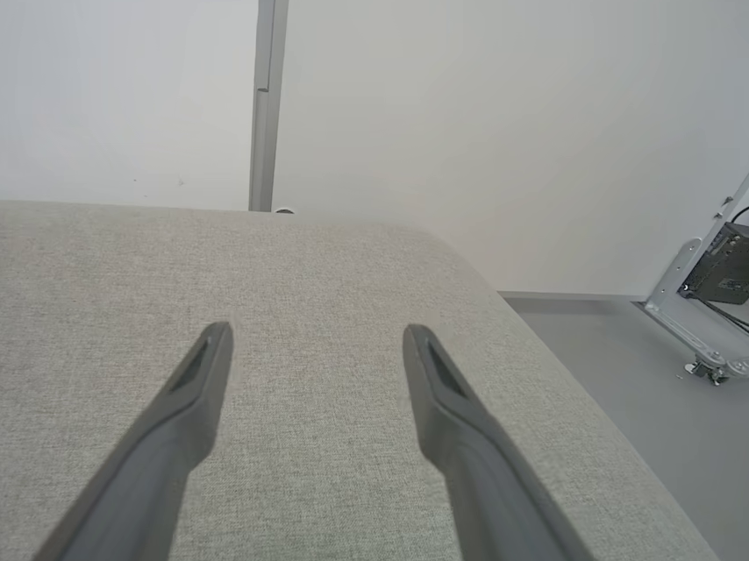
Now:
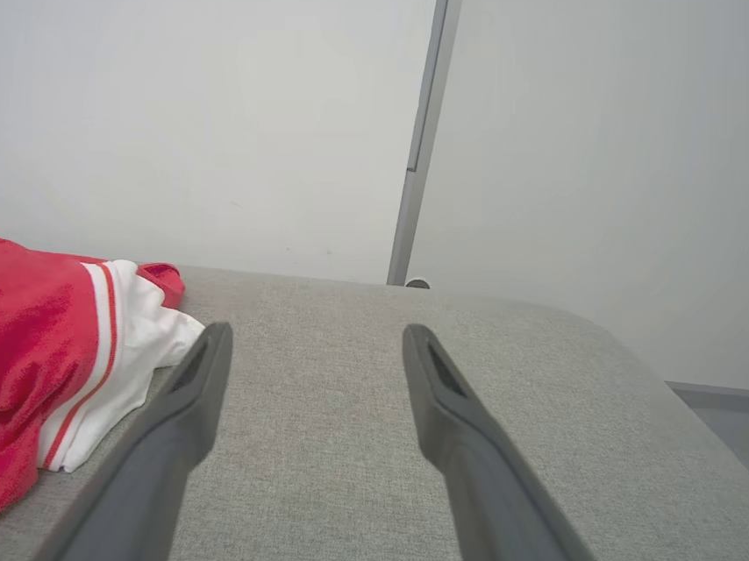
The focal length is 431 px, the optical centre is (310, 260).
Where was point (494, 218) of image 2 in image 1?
[351, 141]
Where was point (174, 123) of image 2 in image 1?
out of view
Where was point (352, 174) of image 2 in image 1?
[198, 93]
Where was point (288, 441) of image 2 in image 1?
[81, 368]
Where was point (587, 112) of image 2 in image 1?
[434, 31]
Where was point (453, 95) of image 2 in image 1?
[302, 7]
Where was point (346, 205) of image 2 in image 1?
[196, 128]
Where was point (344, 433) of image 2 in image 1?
[149, 354]
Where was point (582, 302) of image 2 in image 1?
[436, 222]
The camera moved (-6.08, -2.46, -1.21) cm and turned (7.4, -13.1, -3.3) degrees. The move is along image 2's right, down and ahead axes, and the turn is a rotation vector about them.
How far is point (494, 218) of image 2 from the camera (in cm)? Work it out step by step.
Match in image 1: (351, 141)
Lens distortion: small
With the camera's turn undone = (351, 141) rotated by (-7.4, 13.1, 3.3) degrees = (457, 200)
Parallax in x = 457 − 494 = -37 px
Pixels from centre = 457 − 310 = 147 px
Depth = (focal length × move right − pixels from centre × move ahead) ÷ parallax = (431 × (-6.08) − 147 × (-1.21)) ÷ (-37) = (-2620.48 − (-177.87)) ÷ (-37) = -2442.61 ÷ (-37) = 66.0 cm
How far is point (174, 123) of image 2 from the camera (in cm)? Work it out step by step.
Match in image 1: out of view, so can't triangulate
Depth ≈ 56.3 cm
